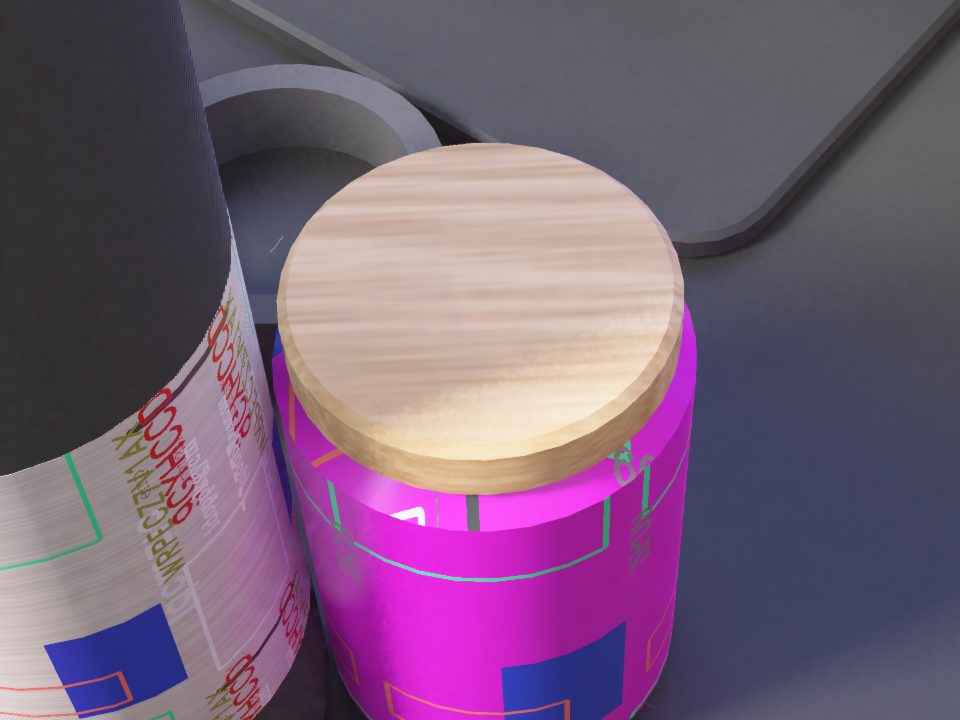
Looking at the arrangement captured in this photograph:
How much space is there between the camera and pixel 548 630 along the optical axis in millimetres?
356

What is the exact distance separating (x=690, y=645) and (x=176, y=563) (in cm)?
15.4

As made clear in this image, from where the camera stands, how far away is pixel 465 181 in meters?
0.347

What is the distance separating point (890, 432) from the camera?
1.522ft

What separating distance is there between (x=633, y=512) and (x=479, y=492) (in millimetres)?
35

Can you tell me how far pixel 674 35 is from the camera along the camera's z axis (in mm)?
541

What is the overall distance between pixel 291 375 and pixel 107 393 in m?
0.056

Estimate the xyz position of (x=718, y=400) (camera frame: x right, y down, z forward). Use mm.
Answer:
(62, 11, 472)

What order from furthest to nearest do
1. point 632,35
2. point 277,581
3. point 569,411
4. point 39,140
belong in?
point 632,35
point 277,581
point 569,411
point 39,140

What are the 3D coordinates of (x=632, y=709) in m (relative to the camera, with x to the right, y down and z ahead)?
(0.035, 0.079, 0.409)

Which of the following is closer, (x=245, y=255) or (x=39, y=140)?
(x=39, y=140)

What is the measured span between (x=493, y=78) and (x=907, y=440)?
0.539ft

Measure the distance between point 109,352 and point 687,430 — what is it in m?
0.122

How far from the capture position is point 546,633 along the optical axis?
0.356 metres

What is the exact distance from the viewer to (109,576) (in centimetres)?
31.1

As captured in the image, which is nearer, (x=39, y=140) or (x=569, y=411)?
(x=39, y=140)

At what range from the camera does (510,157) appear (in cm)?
35.0

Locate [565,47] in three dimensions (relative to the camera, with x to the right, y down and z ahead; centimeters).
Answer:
(2.6, -9.4, 54.0)

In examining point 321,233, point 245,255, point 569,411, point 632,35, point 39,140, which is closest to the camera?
point 39,140

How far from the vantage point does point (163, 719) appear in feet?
1.163

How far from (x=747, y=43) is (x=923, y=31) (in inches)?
2.07

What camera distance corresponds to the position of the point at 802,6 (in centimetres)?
54.6

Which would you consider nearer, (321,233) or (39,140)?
(39,140)
